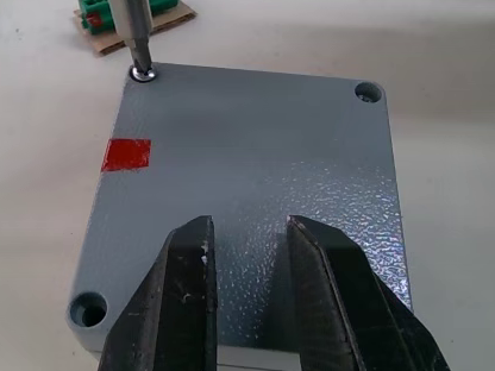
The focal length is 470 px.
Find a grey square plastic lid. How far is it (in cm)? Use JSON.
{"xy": [255, 148], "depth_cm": 11.7}
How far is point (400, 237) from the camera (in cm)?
10.4
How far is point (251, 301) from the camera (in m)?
0.095
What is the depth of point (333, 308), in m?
0.067
